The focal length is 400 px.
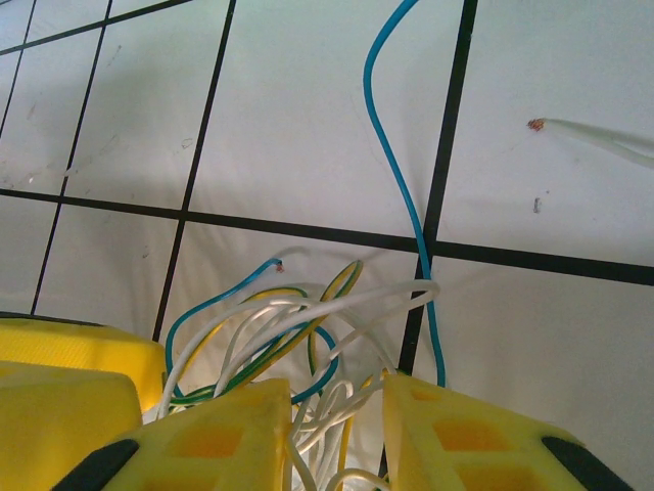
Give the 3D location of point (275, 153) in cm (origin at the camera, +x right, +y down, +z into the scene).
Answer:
(-1.8, -3.3, 14.1)

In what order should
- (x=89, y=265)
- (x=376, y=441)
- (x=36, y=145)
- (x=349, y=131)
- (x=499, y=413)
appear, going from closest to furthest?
(x=499, y=413) → (x=376, y=441) → (x=349, y=131) → (x=89, y=265) → (x=36, y=145)

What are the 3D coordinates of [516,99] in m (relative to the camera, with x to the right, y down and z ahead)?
(0.049, -0.038, 0.103)

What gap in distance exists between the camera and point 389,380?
0.09 meters

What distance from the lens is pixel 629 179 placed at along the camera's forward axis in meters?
0.09

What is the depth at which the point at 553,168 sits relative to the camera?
0.315 feet

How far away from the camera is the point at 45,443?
74mm

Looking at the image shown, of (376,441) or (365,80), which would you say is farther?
(365,80)

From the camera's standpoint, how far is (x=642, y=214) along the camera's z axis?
8.6cm

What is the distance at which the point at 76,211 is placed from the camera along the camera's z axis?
0.20 meters

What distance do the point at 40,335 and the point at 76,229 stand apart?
0.10 meters

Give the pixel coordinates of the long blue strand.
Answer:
(389, 153)

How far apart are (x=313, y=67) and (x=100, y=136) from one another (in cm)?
12.7

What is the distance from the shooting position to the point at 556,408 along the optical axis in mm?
88

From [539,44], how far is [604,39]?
1.4 cm

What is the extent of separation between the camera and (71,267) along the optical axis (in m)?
0.20

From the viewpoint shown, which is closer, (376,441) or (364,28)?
(376,441)

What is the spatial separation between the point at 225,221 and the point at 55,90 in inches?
6.85
